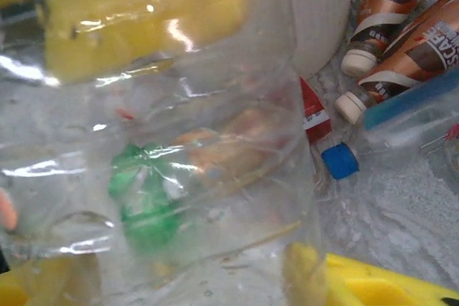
Input: Using the usual image convention with the origin at the top-left corner, which has a greater row index: the white cap at (358, 62) or the blue cap at (338, 158)?
Output: The blue cap.
Input: Using the usual image convention with the origin at the top-left corner, which has a smaller row index: the blue cap at (338, 158) or the white cap at (358, 62)?
Output: The white cap.
